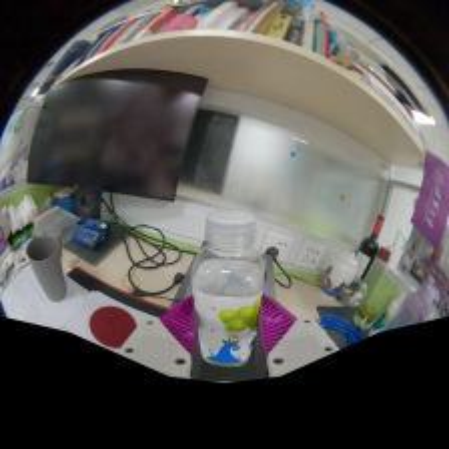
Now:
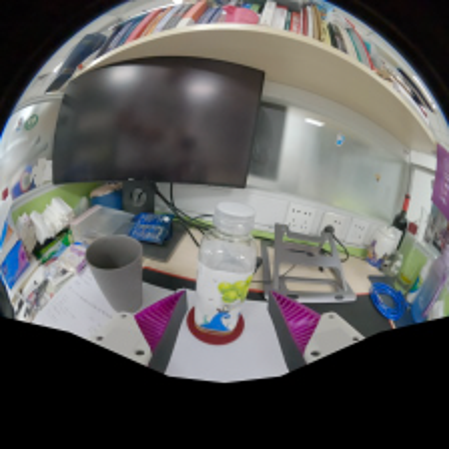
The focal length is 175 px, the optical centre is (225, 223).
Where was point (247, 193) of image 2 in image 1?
[181, 206]
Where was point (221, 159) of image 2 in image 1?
[152, 170]
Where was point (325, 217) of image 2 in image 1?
[268, 237]
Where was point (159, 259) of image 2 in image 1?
[89, 262]
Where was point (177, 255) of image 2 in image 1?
[107, 261]
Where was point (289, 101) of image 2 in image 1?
[239, 109]
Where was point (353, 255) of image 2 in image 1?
[306, 281]
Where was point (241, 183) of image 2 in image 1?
[170, 196]
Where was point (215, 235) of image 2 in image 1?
moved
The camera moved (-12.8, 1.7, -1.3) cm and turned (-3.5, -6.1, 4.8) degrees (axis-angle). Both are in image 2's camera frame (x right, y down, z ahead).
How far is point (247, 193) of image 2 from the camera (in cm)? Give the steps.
In image 1: (181, 206)
Lens distortion: small
With the camera's turn undone = (181, 206) rotated by (3.5, 6.1, -4.8) degrees = (198, 199)
Parallax in x = 198 - 247 = -49 px
Pixels from centre = 198 - 225 = -27 px
Depth = (focal length × move right - pixels from centre × move ahead) / parallax = (175 × (-12.8) - (-27) × (-1.3)) / (-49) = (-2240 - 35.1) / (-49) = -2275.1 / (-49) = 46.4 cm
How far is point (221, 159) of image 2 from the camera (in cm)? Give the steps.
In image 1: (152, 170)
Lens distortion: too large to triangulate
Estimated depth ≈ 38.1 cm
